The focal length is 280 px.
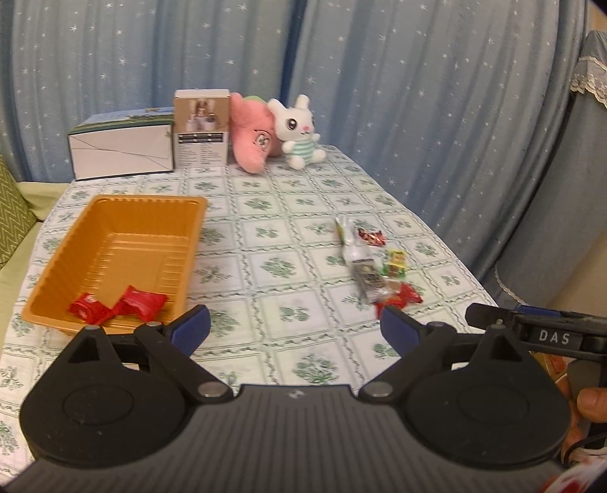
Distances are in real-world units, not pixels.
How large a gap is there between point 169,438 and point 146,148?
665 millimetres

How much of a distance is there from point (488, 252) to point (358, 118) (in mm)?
965

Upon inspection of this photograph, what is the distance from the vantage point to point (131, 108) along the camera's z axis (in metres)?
0.786

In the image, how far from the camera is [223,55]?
0.745 meters

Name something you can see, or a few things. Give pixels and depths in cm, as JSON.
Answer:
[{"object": "orange tray", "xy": [151, 201], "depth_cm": 42.0}, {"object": "table", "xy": [288, 273], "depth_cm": 42.7}]

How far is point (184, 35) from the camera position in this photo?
67.5cm

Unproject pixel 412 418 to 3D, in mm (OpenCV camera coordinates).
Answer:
(25, 38, 48)

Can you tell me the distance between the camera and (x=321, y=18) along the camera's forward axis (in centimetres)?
64.5

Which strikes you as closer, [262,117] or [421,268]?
[421,268]

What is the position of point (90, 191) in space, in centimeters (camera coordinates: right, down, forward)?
(-46.5, -11.1, 51.4)

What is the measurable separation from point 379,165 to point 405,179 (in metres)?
0.121

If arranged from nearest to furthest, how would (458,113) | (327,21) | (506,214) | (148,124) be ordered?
(148,124) < (327,21) < (458,113) < (506,214)

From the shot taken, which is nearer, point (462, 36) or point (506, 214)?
point (462, 36)

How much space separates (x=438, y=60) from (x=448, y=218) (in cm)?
73.7

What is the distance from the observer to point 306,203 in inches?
23.18

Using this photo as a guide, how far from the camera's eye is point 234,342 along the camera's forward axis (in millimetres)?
320

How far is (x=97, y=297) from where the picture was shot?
0.322m

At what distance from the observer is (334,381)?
0.296 m
